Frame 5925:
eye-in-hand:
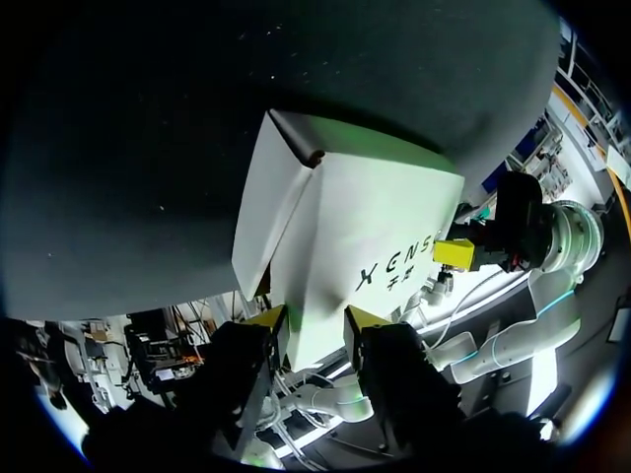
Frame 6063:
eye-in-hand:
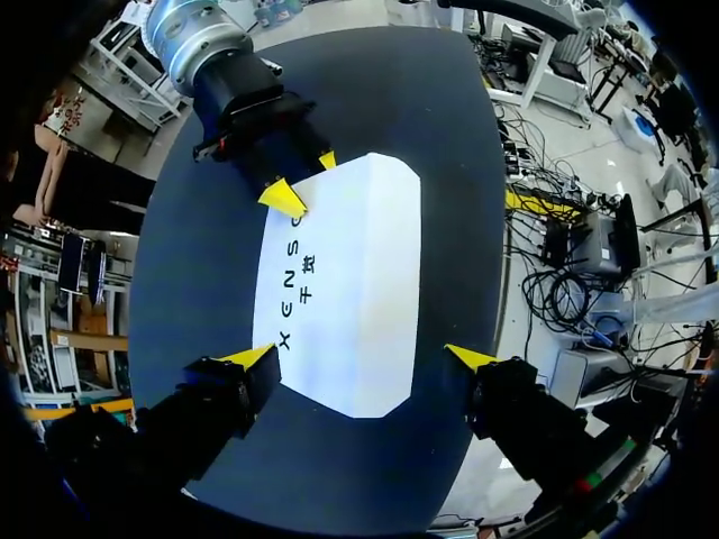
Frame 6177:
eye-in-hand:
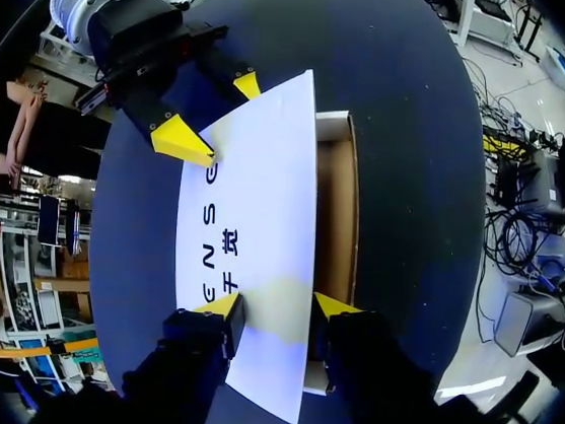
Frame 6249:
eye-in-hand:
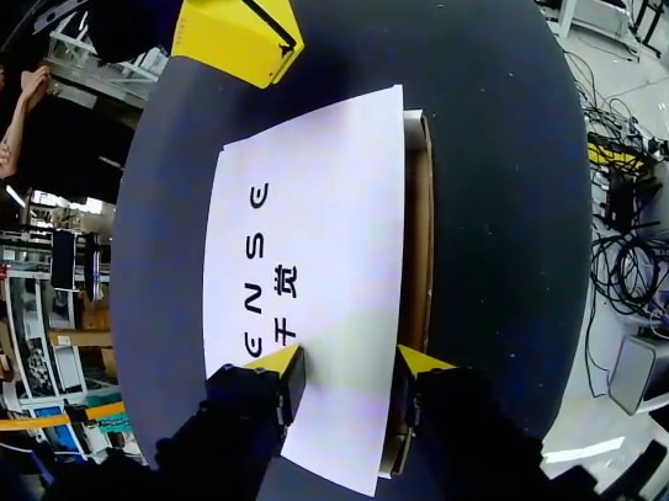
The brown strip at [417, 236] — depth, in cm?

~13.6 cm

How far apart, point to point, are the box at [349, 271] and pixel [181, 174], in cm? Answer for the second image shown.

~45.7 cm

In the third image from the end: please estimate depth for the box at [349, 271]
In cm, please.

~15.6 cm

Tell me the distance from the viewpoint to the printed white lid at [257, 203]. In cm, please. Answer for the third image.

~10.6 cm

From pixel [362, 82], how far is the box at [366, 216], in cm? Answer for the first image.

~6.9 cm

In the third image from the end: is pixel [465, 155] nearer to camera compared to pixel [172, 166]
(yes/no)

yes

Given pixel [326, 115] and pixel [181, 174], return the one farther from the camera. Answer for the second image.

pixel [181, 174]

